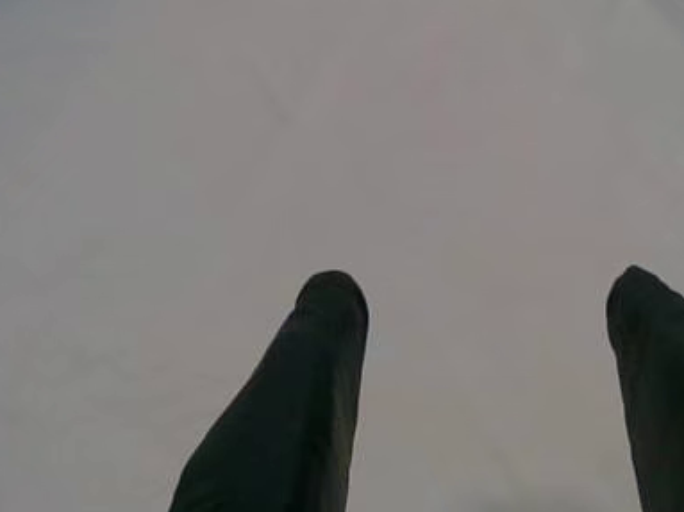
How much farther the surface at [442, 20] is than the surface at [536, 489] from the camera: 25.4cm.
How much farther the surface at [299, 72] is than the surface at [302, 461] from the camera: 54.6cm.
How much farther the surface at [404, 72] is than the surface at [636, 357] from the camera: 50.0cm.
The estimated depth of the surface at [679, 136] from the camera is 49.3cm.
